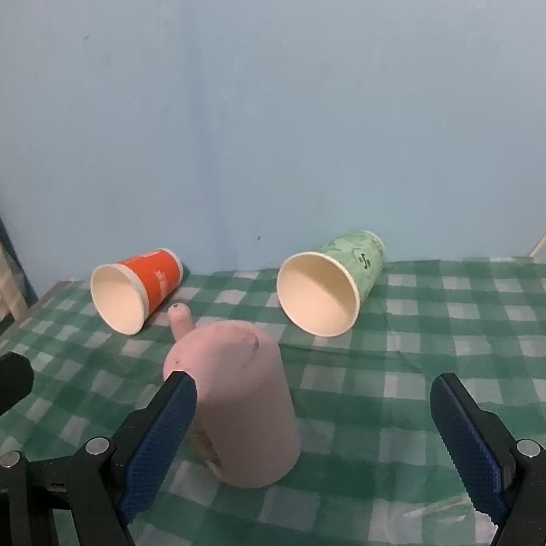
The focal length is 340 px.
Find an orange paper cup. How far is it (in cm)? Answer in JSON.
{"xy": [140, 294], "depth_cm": 33.3}
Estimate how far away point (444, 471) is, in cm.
19.3
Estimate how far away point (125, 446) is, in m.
0.07
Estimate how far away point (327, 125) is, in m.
0.36
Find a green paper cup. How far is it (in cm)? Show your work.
Location: (325, 284)
Edge pixels: (320, 246), (352, 325)
Apparent size = √((352 - 320)² + (325 - 246)²) = 85 px
True size ≈ 7.9 cm
Depth = focal length · true size / apparent size = 340 · 7.9 / 85 = 31.6 cm
